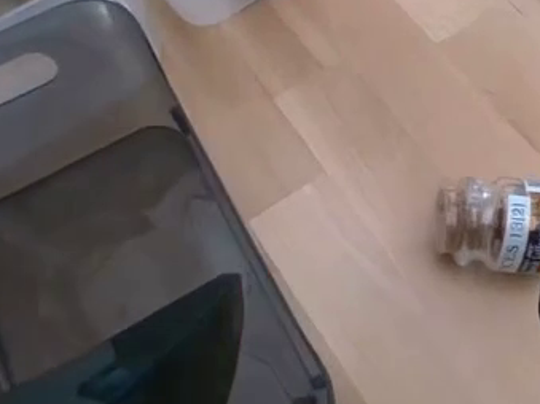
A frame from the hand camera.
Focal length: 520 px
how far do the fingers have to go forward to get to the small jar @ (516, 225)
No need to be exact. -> About 10 centimeters, forward only.
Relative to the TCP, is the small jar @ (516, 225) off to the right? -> yes
